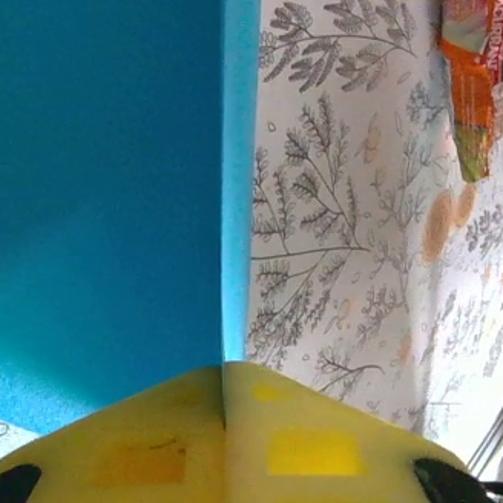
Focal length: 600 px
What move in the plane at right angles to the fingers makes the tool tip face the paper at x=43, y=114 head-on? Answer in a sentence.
To line the gripper up with the paper at x=43, y=114, it should move 2.8 centimetres left and 4.0 centimetres up.
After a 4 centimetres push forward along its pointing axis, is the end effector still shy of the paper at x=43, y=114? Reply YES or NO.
NO
